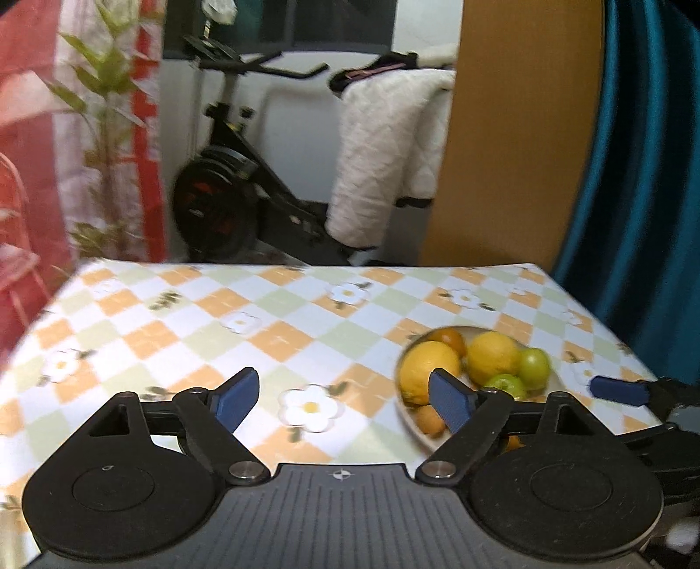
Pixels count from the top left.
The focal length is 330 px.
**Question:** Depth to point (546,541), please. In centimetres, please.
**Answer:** 3.4 cm

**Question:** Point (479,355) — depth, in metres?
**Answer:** 0.295 m

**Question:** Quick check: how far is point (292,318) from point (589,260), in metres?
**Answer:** 0.603 m

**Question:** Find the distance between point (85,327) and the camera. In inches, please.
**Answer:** 12.7 in

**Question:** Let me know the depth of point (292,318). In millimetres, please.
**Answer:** 393 mm

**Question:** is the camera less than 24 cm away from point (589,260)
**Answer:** No

